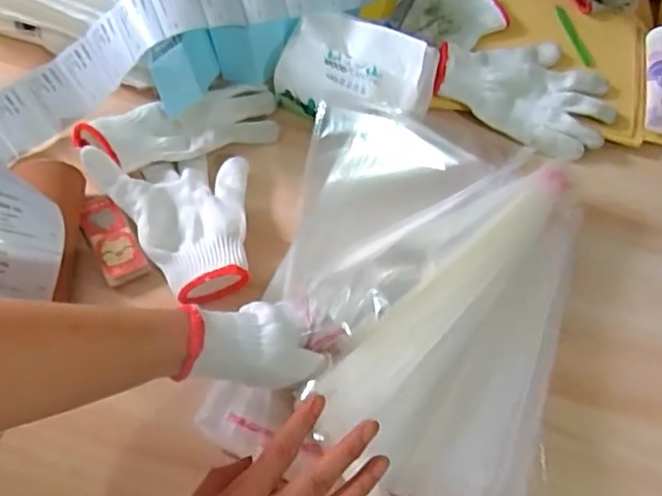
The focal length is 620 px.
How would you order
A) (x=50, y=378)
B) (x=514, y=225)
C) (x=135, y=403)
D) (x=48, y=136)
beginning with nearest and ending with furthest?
(x=50, y=378) → (x=135, y=403) → (x=514, y=225) → (x=48, y=136)

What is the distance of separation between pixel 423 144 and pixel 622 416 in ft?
0.96

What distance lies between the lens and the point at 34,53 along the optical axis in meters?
0.67

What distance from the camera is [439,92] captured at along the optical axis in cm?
65.6

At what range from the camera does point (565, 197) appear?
0.58 metres

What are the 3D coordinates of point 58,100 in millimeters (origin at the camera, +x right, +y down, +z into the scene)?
(-269, -146, 613)

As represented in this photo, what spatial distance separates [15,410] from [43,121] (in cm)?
35.6

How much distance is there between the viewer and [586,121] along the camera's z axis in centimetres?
64.6

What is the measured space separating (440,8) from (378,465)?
1.734 feet

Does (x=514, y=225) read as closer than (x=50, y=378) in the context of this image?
No

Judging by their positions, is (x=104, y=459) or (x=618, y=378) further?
(x=618, y=378)

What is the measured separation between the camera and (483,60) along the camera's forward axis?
669 mm

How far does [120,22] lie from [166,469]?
0.41 m

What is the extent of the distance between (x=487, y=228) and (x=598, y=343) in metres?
0.14

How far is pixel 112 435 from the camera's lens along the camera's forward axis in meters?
0.47

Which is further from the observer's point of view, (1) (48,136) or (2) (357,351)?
(1) (48,136)

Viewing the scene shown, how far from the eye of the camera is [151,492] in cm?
45.0

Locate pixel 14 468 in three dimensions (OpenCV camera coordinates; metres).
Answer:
(-0.232, 0.162, 0.455)

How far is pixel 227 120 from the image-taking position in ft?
2.04

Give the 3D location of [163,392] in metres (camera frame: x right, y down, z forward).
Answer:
(-0.131, 0.113, 0.484)

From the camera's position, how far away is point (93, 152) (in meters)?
0.54

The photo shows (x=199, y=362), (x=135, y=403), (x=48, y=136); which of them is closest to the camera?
(x=199, y=362)
